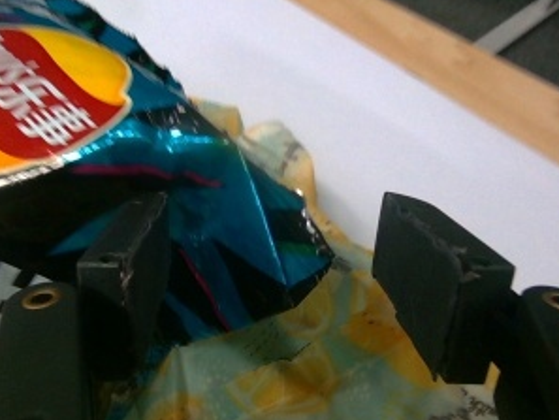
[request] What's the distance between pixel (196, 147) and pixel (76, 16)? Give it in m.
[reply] 0.074m
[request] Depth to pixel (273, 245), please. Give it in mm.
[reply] 91mm
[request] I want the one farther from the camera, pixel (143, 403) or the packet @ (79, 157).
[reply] pixel (143, 403)
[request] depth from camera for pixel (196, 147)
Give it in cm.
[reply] 9.1cm
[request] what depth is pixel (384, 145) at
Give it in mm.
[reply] 243mm
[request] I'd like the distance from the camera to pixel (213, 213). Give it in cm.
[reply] 10.1cm
